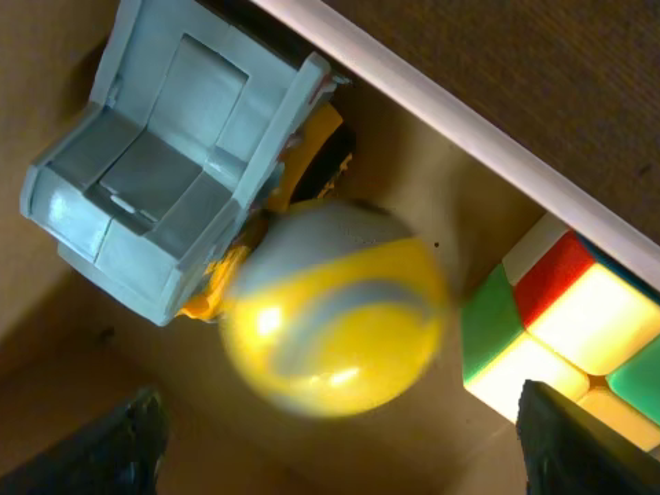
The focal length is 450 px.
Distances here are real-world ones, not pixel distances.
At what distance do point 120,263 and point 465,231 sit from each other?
0.375ft

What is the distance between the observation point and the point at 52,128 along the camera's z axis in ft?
0.39

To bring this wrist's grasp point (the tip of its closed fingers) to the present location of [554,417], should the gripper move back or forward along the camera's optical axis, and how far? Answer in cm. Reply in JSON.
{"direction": "back", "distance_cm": 2.1}

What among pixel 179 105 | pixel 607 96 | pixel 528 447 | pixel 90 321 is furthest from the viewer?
pixel 90 321

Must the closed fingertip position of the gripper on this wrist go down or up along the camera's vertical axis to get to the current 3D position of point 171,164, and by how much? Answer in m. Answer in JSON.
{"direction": "up", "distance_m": 0.054}

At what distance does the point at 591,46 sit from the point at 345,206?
90 millimetres

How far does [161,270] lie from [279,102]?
1.85 inches

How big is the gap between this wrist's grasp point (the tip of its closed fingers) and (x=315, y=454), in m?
0.14

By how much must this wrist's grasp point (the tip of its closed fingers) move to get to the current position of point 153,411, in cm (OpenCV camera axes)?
(-3.6, -0.1, -0.3)

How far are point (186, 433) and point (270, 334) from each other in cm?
12.1

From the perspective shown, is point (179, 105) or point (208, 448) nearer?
point (179, 105)

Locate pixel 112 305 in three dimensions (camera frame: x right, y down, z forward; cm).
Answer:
(-10.1, 2.7, 20.6)

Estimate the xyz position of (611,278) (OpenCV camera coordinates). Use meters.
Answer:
(0.068, 0.007, 0.107)

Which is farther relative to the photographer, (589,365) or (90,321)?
(90,321)

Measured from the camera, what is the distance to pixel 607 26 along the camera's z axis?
0.432 ft

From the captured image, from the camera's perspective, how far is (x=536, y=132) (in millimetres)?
146

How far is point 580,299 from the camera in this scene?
0.361 ft

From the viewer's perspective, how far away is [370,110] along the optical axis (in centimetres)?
15.4

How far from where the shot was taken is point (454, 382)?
0.604 ft

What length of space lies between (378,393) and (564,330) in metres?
0.05

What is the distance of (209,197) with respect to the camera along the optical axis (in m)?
0.11

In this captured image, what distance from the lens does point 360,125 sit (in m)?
0.16

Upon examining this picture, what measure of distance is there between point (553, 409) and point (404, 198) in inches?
3.89

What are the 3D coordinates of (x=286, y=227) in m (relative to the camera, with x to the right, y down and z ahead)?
(-0.012, -0.006, 0.126)

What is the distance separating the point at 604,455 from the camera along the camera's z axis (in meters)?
0.06

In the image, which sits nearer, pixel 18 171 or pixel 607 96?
pixel 18 171

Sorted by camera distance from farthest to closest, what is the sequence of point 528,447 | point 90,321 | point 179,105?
point 90,321
point 179,105
point 528,447
